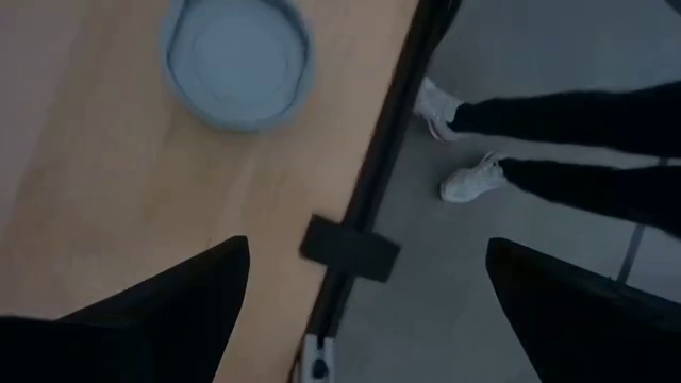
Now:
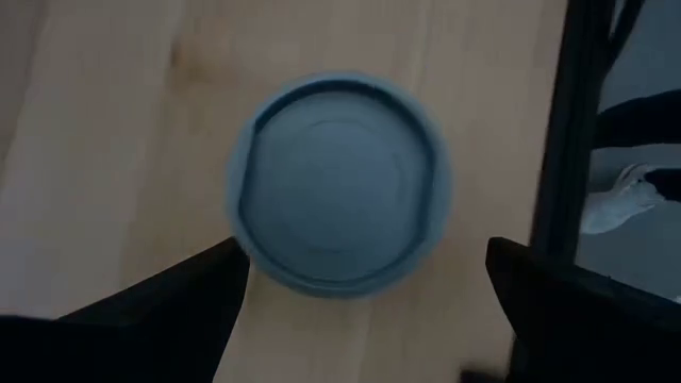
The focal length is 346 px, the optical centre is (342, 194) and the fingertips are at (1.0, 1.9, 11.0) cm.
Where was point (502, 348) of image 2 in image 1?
[342, 202]
